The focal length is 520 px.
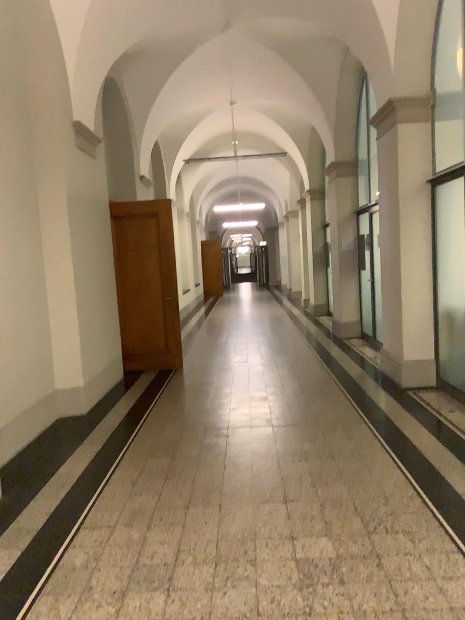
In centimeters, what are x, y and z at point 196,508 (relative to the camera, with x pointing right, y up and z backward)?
(-23, -121, -313)

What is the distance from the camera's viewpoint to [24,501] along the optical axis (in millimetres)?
3346

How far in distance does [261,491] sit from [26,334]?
2568 millimetres

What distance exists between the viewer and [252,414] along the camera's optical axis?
486 centimetres

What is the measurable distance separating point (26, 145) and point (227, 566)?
4.05 meters

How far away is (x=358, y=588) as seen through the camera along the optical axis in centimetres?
231

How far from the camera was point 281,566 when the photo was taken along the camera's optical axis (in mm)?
2494

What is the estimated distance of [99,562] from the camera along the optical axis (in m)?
2.62

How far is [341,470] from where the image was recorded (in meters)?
3.56

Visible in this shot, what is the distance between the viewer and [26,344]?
4.57m

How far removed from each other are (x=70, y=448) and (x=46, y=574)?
175 cm

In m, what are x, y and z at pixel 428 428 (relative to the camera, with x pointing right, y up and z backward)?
(1.58, -0.98, -4.18)

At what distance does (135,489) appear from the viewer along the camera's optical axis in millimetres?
3428

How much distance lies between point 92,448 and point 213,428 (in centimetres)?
103

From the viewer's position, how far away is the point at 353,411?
4812 millimetres

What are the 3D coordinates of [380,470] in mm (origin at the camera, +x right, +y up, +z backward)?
(1007, -1109, -3539)
